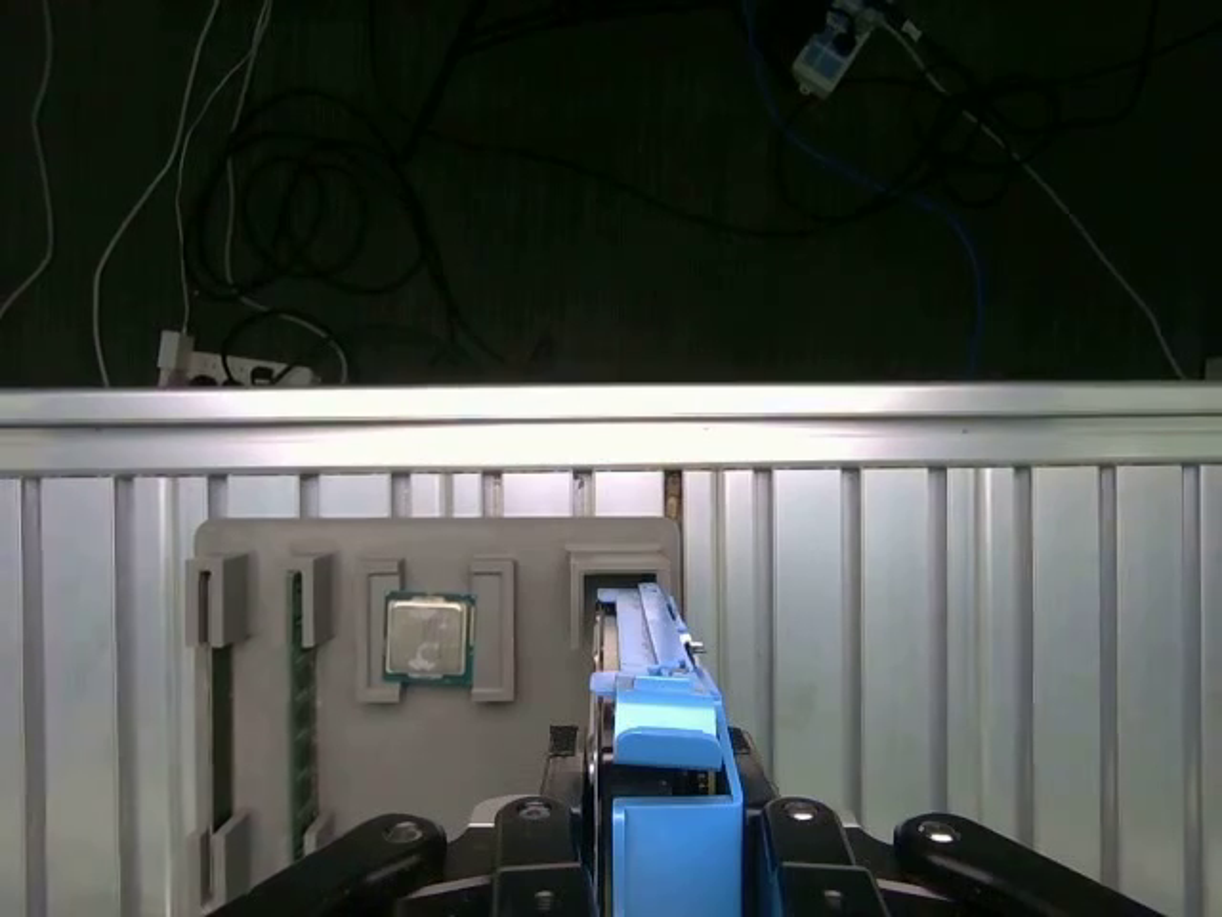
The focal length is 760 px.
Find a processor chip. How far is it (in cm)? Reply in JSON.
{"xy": [426, 639], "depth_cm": 31.1}
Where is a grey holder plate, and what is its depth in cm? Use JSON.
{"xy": [518, 554], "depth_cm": 32.4}
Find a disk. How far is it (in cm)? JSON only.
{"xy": [646, 660], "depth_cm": 17.2}
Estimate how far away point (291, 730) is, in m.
0.30
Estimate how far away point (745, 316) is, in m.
1.18
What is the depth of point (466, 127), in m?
1.16
